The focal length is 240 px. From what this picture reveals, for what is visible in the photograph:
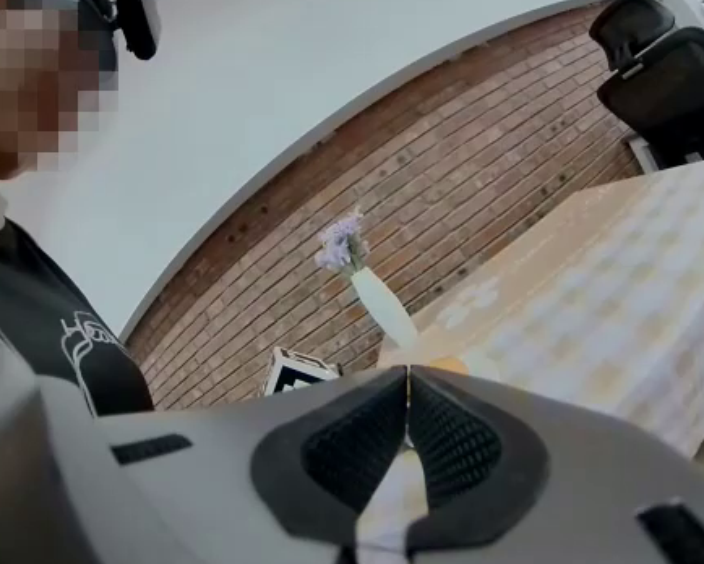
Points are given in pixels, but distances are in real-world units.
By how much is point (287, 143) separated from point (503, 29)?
98.3 cm

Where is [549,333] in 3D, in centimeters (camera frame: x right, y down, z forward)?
(25.4, 7.7, 25.8)

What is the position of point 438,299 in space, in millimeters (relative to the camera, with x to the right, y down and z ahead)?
(259, 56, 709)

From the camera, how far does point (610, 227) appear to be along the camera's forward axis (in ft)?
0.955

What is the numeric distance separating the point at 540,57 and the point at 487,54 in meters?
0.264

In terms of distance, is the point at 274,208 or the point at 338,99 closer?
the point at 338,99

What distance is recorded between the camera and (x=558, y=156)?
0.659 meters

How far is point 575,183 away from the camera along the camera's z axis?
2.174 ft

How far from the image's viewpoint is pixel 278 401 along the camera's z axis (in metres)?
0.085

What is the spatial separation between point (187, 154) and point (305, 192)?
1.679 ft

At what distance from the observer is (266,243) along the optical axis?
3.201ft

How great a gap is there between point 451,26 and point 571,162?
720mm

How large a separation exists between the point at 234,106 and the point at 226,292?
0.747 metres

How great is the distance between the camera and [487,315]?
0.426 meters

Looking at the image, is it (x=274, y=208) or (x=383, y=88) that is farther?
(x=274, y=208)

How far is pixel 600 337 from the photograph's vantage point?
0.182 metres

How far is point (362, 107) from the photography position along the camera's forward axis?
744 millimetres

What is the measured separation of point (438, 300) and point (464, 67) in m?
0.924

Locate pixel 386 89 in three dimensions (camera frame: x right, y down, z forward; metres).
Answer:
(0.095, -0.676, 0.704)

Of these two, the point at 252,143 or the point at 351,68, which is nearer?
the point at 351,68

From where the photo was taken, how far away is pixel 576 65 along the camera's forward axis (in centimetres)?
53.5
